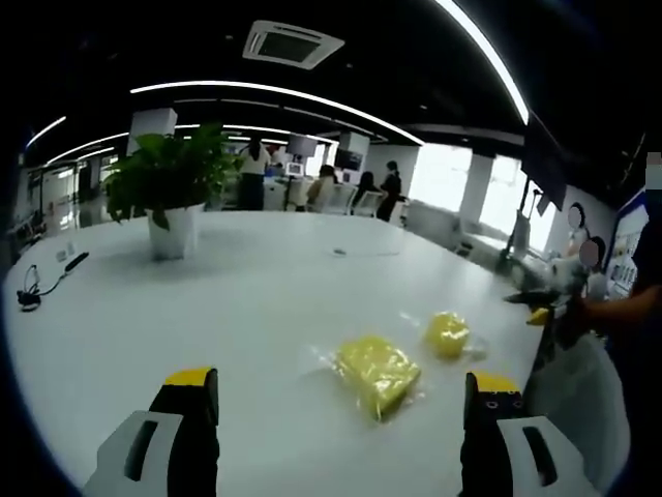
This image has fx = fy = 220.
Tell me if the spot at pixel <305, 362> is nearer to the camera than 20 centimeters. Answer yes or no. No
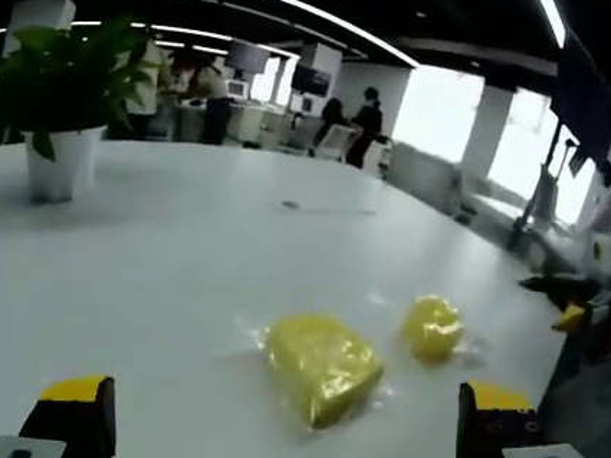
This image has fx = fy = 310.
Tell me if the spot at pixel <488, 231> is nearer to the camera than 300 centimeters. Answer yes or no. Yes
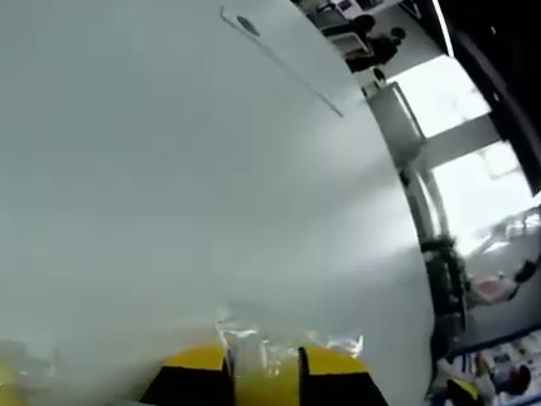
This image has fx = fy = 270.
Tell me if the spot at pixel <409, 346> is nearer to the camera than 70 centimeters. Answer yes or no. Yes
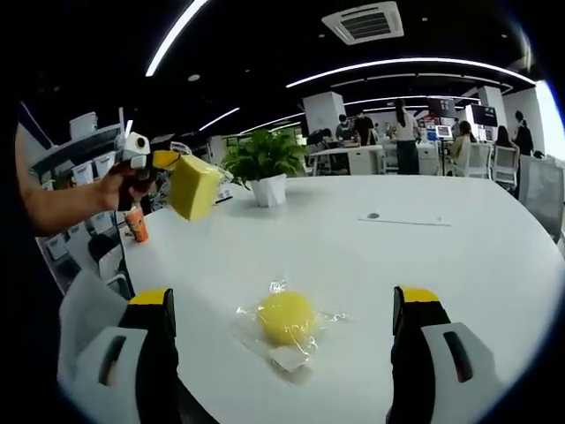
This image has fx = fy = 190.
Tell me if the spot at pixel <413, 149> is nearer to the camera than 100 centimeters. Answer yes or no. No
